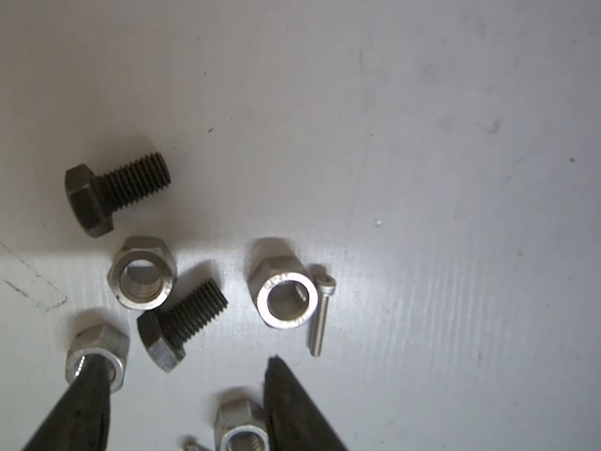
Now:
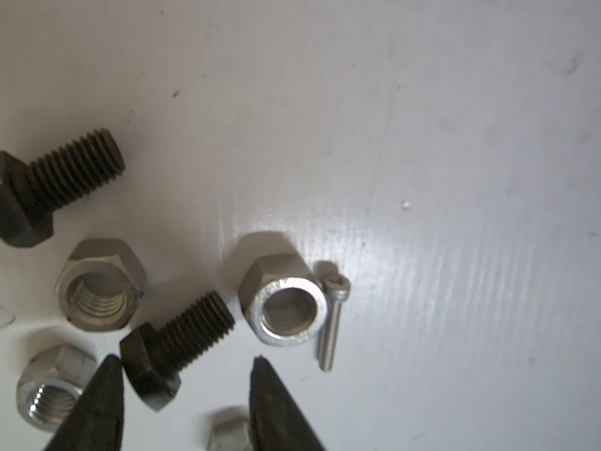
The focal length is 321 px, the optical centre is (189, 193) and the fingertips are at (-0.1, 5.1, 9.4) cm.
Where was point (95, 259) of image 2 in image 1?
[143, 249]
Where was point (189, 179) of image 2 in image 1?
[216, 194]
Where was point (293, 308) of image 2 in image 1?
[290, 299]
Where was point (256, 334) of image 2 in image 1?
[262, 318]
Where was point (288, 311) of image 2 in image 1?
[287, 302]
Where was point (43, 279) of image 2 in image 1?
[94, 267]
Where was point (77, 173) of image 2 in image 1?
[139, 183]
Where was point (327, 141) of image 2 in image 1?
[320, 171]
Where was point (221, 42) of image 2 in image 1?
[245, 96]
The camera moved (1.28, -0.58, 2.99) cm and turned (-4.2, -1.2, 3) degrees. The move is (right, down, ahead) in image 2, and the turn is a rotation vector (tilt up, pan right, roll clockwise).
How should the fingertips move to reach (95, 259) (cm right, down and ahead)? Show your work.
Match in image 1: (143, 249)
Lens distortion: small
Corrected for the turn = (143, 249) rotated by (4.2, 1.2, -3) degrees = (153, 227)
Shift in x = 153 - 95 = 58 px
Pixels from centre = 153 - 189 = -36 px
Depth = (focal length * move right - pixels from centre * move ahead) / shift = (321 * 1.28 - (-36) * 2.99) / 58 = (410.88 - (-107.64)) / 58 = 518.52 / 58 = 8.9 cm
Right of the camera = (x - centre x) * depth / focal length = (95 - 189) * 8.9 / 321 = -2.6 cm
Down from the camera = (y - centre y) * depth / focal length = (259 - 193) * 8.9 / 321 = 1.8 cm
From the fingertips = (right, down, depth) - fingertips = (-2.6, 1.8, 8.9) - (-0.1, 5.1, 9.4) = (-2.5, -3.3, -0.5) cm
Would the fingertips close on that exact spot? no
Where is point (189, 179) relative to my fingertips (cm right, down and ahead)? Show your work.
Match in image 1: (216, 194)
Lens distortion: small
Corrected for the turn = (216, 194) rotated by (4.2, 1.2, -3) degrees = (222, 169)
Shift in x = 222 - 189 = 33 px
Pixels from centre = 222 - 189 = 33 px
Depth = (focal length * move right - pixels from centre * move ahead) / shift = (321 * 1.28 - 33 * 2.99) / 33 = (410.88 - 98.67) / 33 = 312.21 / 33 = 9.5 cm
Right of the camera = (x - centre x) * depth / focal length = (189 - 189) * 9.5 / 321 = 0.0 cm
Down from the camera = (y - centre y) * depth / focal length = (179 - 193) * 9.5 / 321 = -0.4 cm
From the fingertips = (right, down, depth) - fingertips = (0.0, -0.4, 9.5) - (-0.1, 5.1, 9.4) = (0.1, -5.5, 0.1) cm
Would the fingertips close on that exact spot? no
